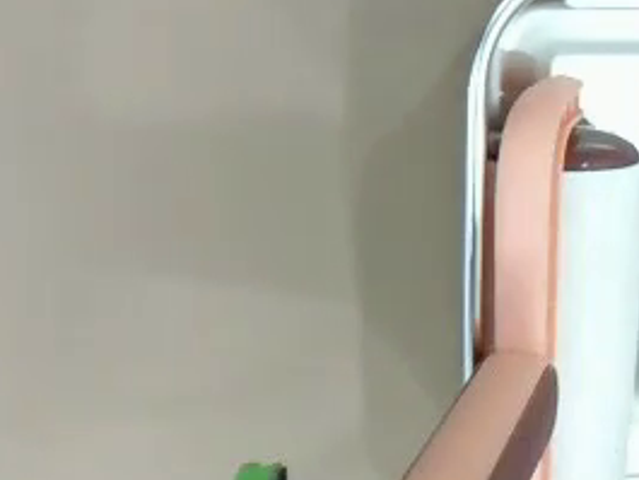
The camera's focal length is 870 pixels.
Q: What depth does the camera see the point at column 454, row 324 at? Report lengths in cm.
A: About 25.8 cm.
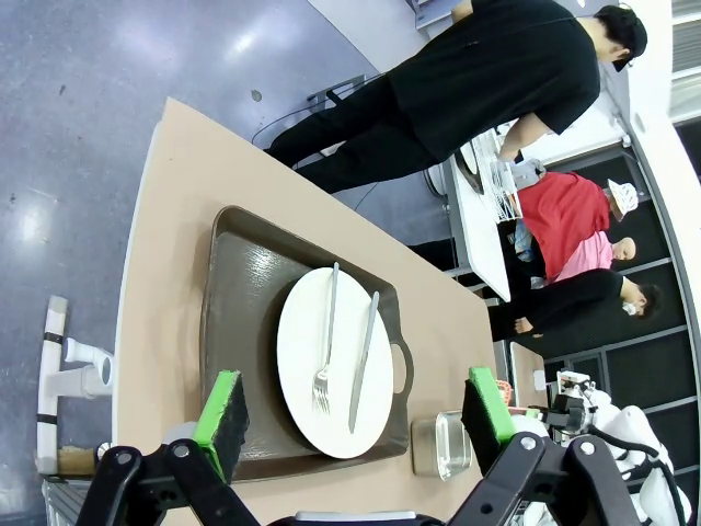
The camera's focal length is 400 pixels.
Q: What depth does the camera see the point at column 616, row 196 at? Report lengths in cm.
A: About 201.7 cm.
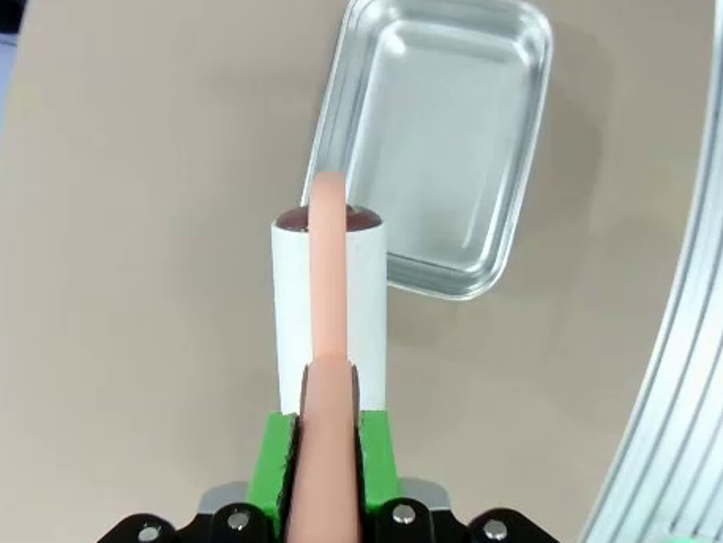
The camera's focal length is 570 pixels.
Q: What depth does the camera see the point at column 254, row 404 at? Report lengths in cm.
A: About 42.6 cm.
